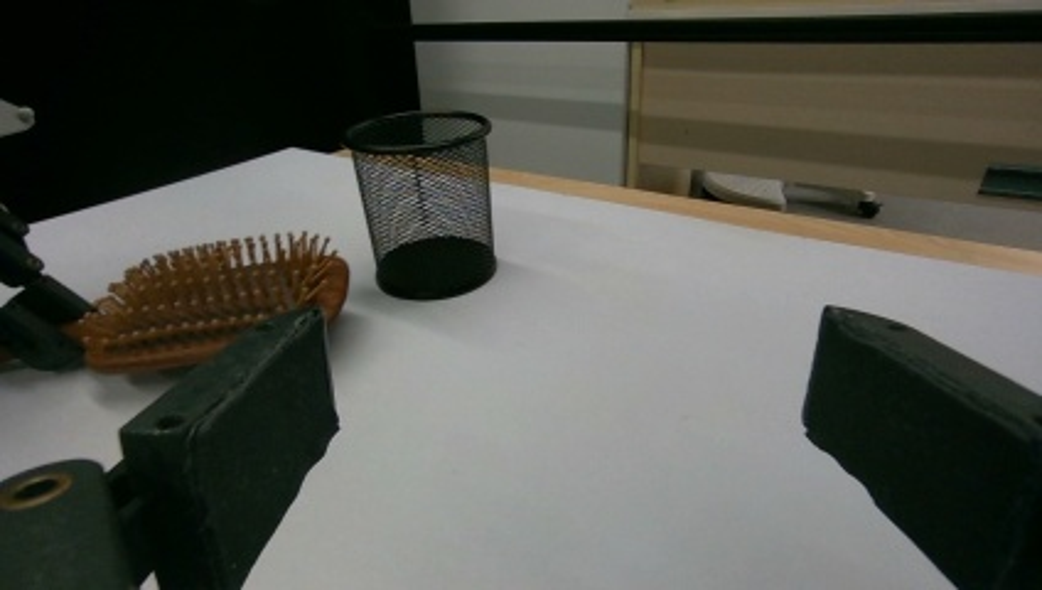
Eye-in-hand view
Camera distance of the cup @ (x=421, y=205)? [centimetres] About 30.6 centimetres
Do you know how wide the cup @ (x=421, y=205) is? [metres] About 0.075 metres
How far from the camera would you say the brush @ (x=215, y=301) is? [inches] About 11.8 inches
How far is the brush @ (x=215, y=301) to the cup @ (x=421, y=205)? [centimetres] About 12.8 centimetres
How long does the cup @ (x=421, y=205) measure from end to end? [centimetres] About 12.5 centimetres
